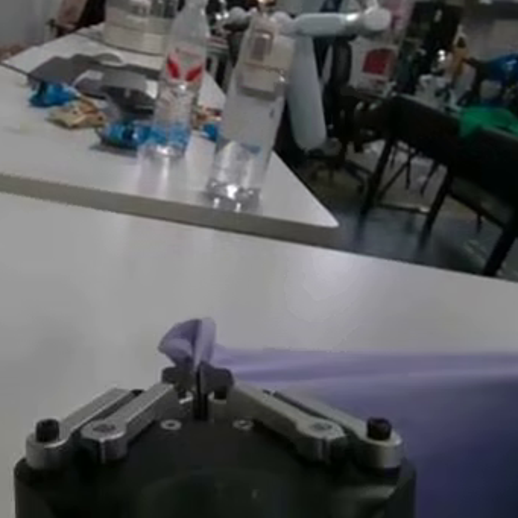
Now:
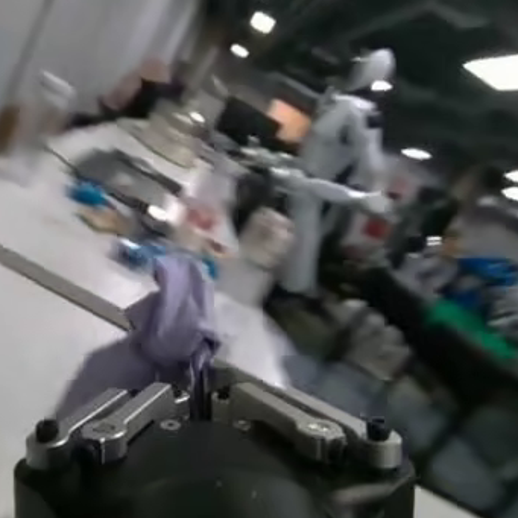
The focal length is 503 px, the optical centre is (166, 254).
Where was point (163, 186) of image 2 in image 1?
[137, 73]
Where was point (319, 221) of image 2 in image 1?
[316, 67]
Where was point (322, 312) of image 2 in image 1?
[346, 165]
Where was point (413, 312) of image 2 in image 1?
[442, 128]
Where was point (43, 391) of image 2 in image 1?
[46, 303]
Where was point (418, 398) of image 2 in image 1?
[465, 217]
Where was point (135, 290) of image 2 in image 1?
[138, 174]
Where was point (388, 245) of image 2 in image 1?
[393, 77]
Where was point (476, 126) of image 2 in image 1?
out of view
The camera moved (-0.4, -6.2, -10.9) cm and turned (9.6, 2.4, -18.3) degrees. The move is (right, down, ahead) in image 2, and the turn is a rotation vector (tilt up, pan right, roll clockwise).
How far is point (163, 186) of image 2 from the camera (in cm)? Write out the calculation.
Same point in image 1: (137, 73)
Lens distortion: small
Without the rotation = (137, 73) rotated by (-9.6, -2.4, 18.3) degrees = (161, 159)
Parallax in y = 159 - 186 = -27 px
Pixels from centre = 159 - 254 = -95 px
Depth = (focal length * move down - pixels from centre * move ahead) / parallax = (503 * (-6.2) - (-95) * (-10.9)) / (-27) = (-3118.6 - 1035.5) / (-27) = -4154.1 / (-27) = 153.9 cm
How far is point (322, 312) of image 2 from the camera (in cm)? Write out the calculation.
Same point in image 1: (346, 165)
Lens distortion: small
Without the rotation = (346, 165) rotated by (-9.6, -2.4, 18.3) degrees = (327, 306)
Parallax in y = 306 - 312 = -6 px, too small to triangulate
Depth by eye ≈ 412.8 cm
